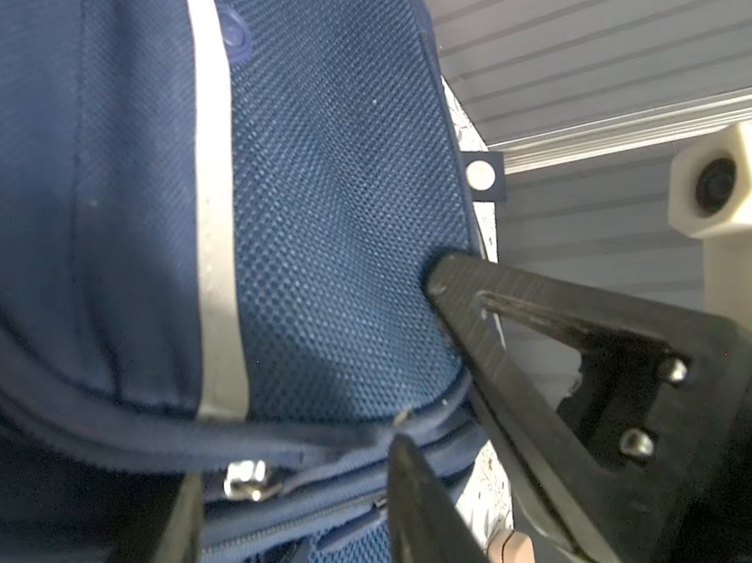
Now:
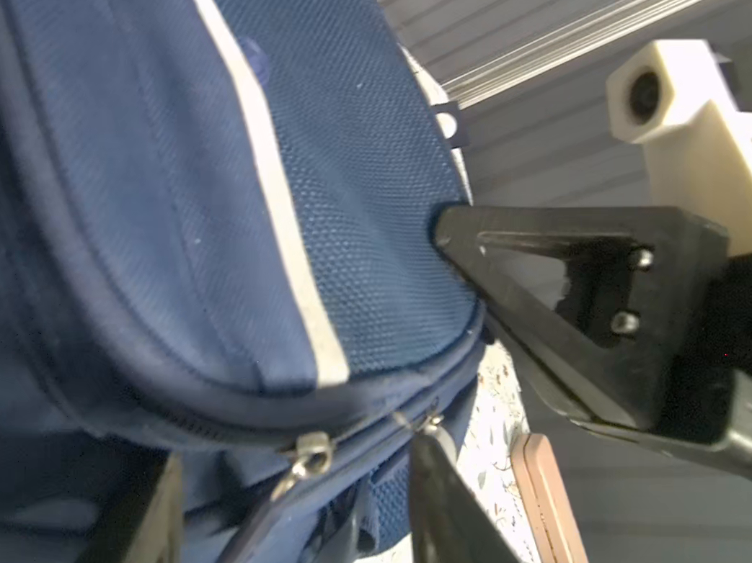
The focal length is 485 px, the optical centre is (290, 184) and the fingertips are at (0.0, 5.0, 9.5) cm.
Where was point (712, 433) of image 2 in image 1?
out of view
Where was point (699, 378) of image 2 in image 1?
[721, 541]
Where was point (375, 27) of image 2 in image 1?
[412, 50]
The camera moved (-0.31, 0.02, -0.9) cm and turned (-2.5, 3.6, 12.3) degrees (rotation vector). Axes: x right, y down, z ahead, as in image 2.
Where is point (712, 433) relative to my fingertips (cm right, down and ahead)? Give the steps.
In image 1: out of view, so can't triangulate
Depth ≈ 11.8 cm
Right of the camera ≈ 10.3 cm
Down from the camera ≈ 5.7 cm
Offset = (right, down, depth) - fingertips = (10.3, 5.7, 11.8) - (0.0, 5.0, 9.5) = (10.3, 0.7, 2.3) cm
Between the fingers? no
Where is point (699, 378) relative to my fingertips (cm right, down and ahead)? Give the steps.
In image 1: (721, 541)
Lens distortion: small, but non-square pixels can throw off triangulation
Depth ≈ 12.9 cm
Right of the camera ≈ 10.9 cm
Down from the camera ≈ 4.9 cm
Offset = (right, down, depth) - fingertips = (10.9, 4.9, 12.9) - (0.0, 5.0, 9.5) = (10.9, -0.1, 3.4) cm
Between the fingers? no
